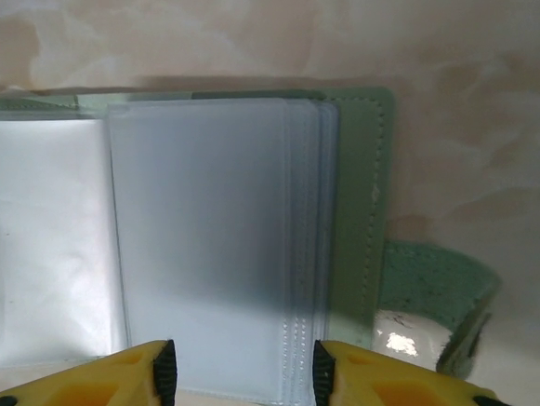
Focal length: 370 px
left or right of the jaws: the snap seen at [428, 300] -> right
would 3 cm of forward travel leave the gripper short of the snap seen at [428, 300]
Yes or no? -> no
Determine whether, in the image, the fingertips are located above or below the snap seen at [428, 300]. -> below
